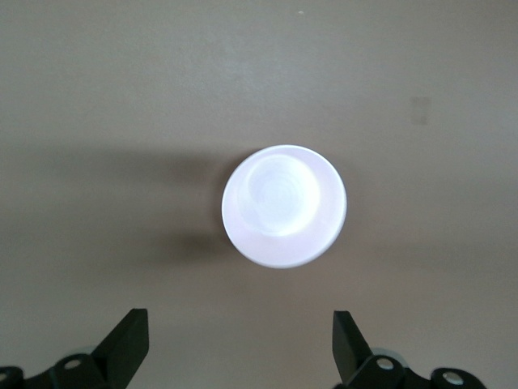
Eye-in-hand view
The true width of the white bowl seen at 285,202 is 12.9 centimeters.
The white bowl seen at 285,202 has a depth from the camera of 33.6 centimeters.
